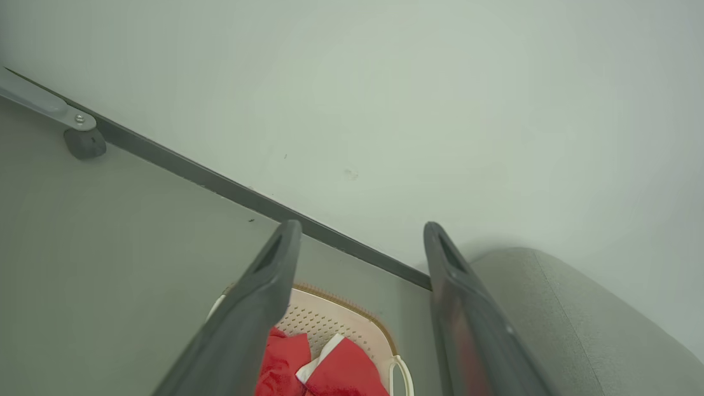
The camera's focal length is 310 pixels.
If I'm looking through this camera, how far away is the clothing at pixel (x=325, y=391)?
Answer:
42.4 centimetres
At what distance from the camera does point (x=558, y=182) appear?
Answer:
61.9 centimetres
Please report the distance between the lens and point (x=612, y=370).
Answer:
44.5 centimetres
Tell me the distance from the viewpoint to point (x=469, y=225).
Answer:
70.4 centimetres
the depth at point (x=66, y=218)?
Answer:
46.4 centimetres
